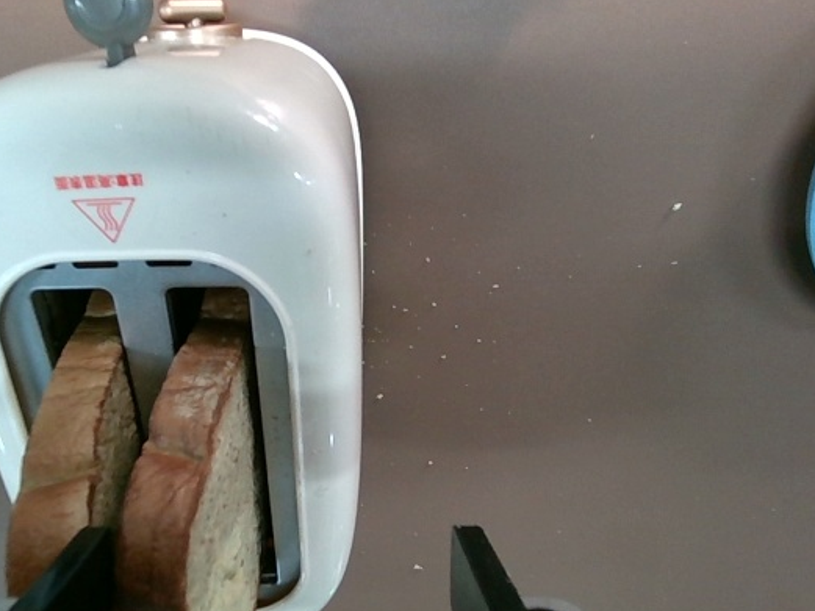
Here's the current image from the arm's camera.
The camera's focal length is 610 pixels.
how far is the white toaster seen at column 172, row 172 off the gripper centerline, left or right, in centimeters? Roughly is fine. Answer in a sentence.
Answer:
With respect to the gripper tips, the lateral displacement of the white toaster seen at column 172, row 172 is 3 centimeters to the left.
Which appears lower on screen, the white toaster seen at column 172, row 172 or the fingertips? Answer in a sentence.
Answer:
In the picture, the fingertips appear lower than the white toaster seen at column 172, row 172.
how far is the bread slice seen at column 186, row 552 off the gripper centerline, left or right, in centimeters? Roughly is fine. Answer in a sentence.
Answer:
With respect to the gripper tips, the lateral displacement of the bread slice seen at column 186, row 552 is 2 centimeters to the left.
